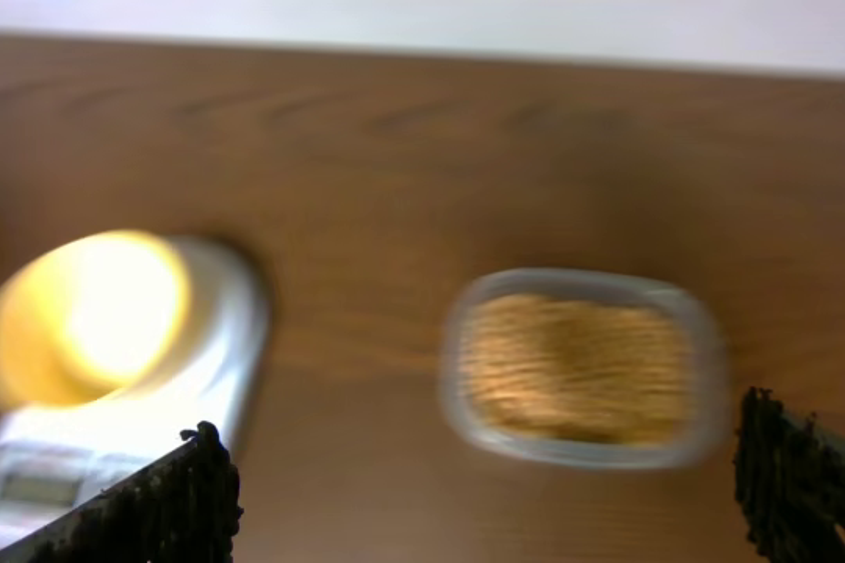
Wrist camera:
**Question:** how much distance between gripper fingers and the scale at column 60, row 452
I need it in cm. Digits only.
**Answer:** 37.8

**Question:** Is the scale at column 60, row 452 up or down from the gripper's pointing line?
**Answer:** down

